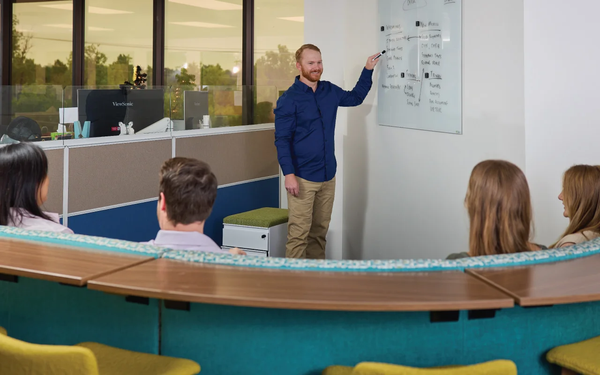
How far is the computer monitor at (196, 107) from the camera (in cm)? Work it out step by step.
Endpoints: (196, 90), (196, 128)
Physical size ≈ 29.4 cm
Size in the image = 128 - 90 = 38 px
Focal length ≈ 630 px
Depth = focal length * physical size / size in the image = 630 * 29.4 / 38 = 487.4 cm
